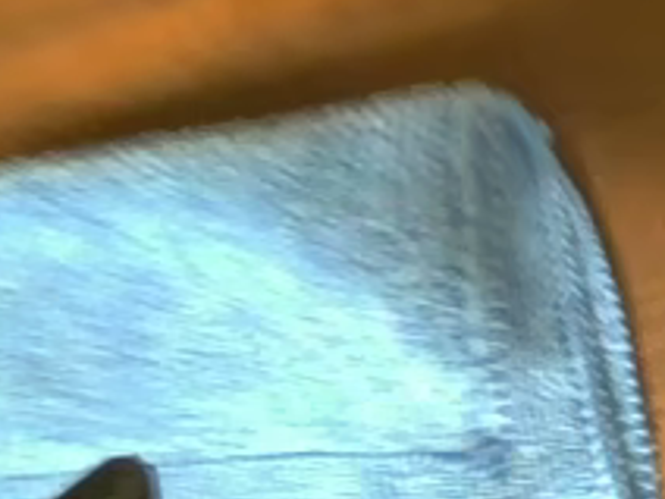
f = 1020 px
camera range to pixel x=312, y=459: 7.8in
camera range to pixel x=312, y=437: 7.7in
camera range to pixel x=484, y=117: 7.1in
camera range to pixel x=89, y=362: 7.8in
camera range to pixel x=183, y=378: 7.7in
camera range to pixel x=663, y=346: 7.1in
